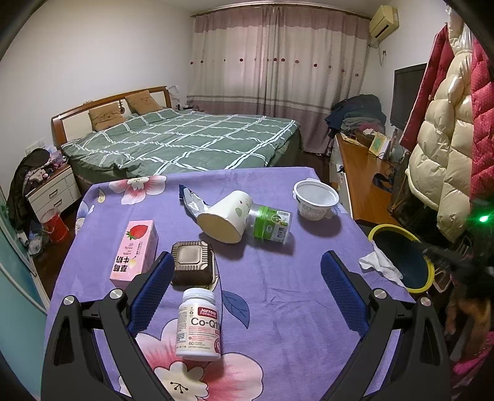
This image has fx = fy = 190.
direct distance the green can located at (268, 223)–the box located at (136, 254): 211 millimetres
estimated width of the green can: 72 millimetres
